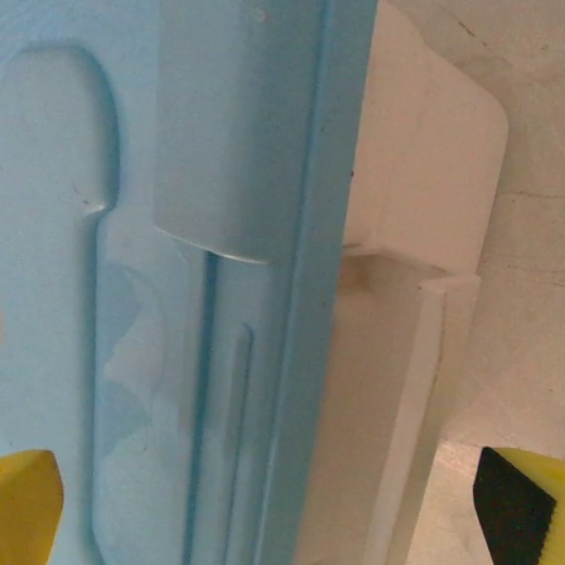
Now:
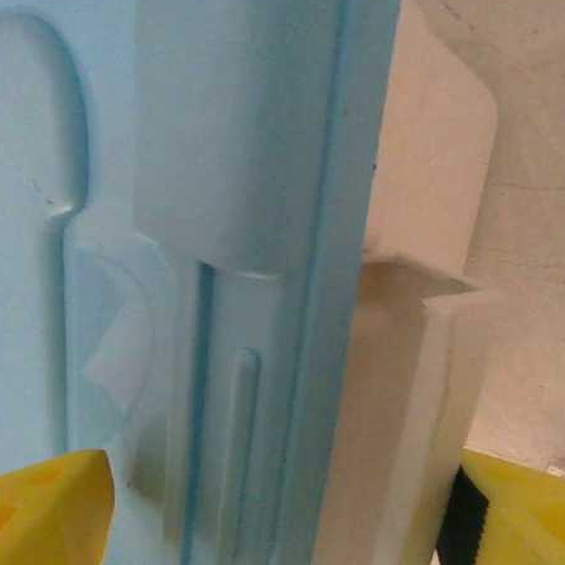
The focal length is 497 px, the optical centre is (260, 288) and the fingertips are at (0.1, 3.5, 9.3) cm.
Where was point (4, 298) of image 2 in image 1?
[44, 287]
